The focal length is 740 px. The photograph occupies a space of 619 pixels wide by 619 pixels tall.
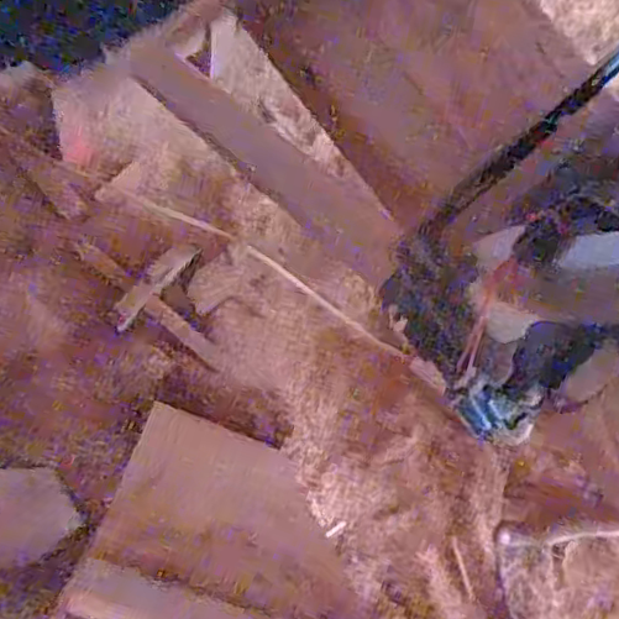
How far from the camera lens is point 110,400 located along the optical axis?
1017 mm

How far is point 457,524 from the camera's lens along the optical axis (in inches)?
43.42

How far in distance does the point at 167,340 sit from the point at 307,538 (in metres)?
0.343

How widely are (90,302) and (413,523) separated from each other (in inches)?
22.39

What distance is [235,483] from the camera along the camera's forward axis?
1027mm

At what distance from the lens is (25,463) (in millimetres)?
937

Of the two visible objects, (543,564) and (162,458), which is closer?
(162,458)

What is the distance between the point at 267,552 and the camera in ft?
3.290

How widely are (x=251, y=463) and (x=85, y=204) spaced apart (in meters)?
0.452

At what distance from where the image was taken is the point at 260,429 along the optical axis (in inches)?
42.03

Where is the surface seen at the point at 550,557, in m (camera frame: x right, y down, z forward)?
(0.357, 0.368, 1.109)

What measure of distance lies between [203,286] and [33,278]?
9.51 inches

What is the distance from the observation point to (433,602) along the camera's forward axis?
1.044 metres

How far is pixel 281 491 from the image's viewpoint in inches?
41.06

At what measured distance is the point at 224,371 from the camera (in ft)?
3.566

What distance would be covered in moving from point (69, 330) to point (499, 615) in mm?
732

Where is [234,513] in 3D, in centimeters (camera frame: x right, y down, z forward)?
(-10.3, 27.8, 101.2)

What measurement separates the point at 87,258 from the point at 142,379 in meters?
0.199

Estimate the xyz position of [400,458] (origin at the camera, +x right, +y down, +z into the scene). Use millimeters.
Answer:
(137, 224, 1113)

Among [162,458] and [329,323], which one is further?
[329,323]
